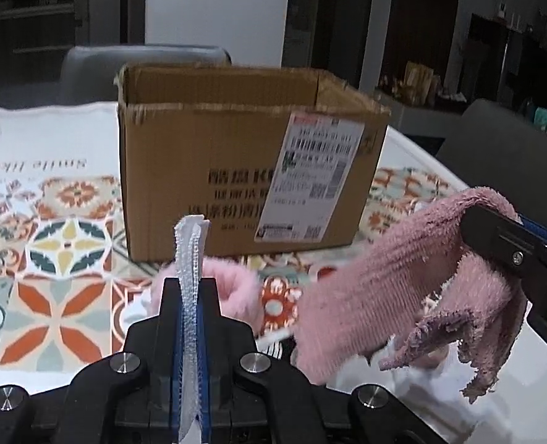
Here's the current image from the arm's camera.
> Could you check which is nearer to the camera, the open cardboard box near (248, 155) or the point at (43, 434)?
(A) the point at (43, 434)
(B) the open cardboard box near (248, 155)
(A)
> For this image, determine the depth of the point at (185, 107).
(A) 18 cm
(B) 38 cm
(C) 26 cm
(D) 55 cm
(C)
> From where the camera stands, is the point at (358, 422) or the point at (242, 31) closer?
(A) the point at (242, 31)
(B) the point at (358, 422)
(B)
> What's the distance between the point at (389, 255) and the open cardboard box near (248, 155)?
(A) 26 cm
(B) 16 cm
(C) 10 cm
(B)
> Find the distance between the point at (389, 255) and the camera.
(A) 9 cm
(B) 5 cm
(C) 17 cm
(C)
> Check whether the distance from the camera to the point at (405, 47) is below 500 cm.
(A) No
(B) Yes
(B)
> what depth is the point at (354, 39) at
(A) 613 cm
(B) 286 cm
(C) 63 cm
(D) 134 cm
(B)
